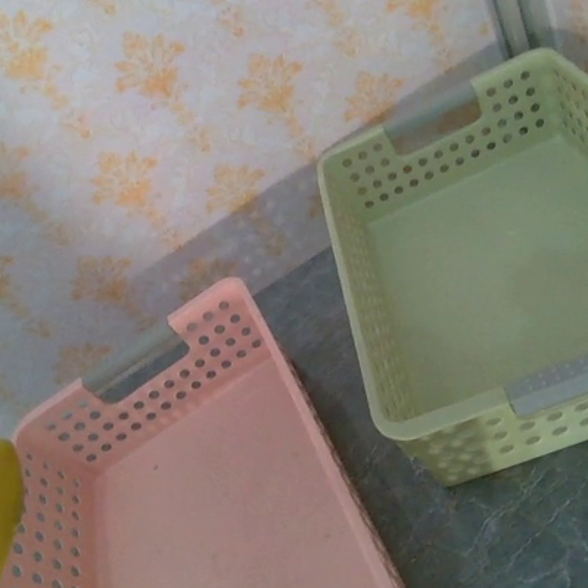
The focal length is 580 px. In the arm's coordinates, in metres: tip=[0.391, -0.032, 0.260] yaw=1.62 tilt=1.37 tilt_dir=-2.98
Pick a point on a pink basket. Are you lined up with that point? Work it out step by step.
Pink basket: at (199, 492)
Where the gripper would land if lowered straight down: below the picture
Error right in the picture ≈ -0.213 m
Error up in the picture ≈ 0.161 m
Picture right, in the arm's axes = (cos(yaw), sin(yaw)) = (cos(1.62), sin(1.62)) = (-0.049, 0.999)
Picture up, in the arm's axes = (-sin(yaw), cos(yaw)) = (-0.999, -0.049)
Move = error right × picture right + error up × picture up = -0.213 × (-0.049, 0.999) + 0.161 × (-0.999, -0.049) = (-0.150, -0.221) m
Goal = tip + move = (0.391, -0.032) + (-0.150, -0.221) = (0.241, -0.253) m
Distance to move = √((-0.150)² + (-0.221)²) = 0.267 m
Lined up (within 0.02 m)? 0.267 ≥ 0.02, so no
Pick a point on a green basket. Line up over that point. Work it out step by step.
Green basket: at (556, 274)
Where the gripper would land if lowered straight down: below the picture
Error right in the picture ≈ 0.067 m
Error up in the picture ≈ 0.252 m
Picture right, in the arm's axes = (cos(yaw), sin(yaw)) = (cos(1.62), sin(1.62)) = (-0.049, 0.999)
Picture up, in the arm's axes = (-sin(yaw), cos(yaw)) = (-0.999, -0.049)
Move = error right × picture right + error up × picture up = 0.067 × (-0.049, 0.999) + 0.252 × (-0.999, -0.049) = (-0.255, 0.055) m
Goal = tip + move = (0.391, -0.032) + (-0.255, 0.055) = (0.136, 0.023) m
Distance to move = √((-0.255)² + 0.055²) = 0.261 m
Already lined up (within 0.02 m)? 0.261 ≥ 0.02, so no
